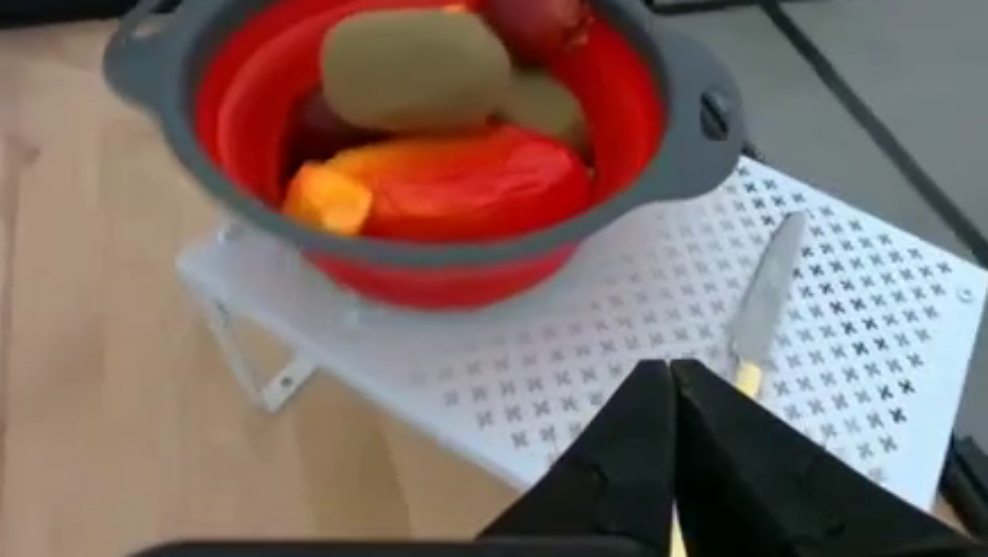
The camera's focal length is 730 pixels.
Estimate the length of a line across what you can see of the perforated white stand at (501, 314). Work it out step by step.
Actual size ≈ 35.2 cm
Edge pixels: (198, 298), (974, 341)
Size in pixels = √((974 − 198)² + (341 − 298)²) = 777 px
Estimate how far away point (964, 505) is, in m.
0.427
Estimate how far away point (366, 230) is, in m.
0.274
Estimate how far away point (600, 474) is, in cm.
6.8
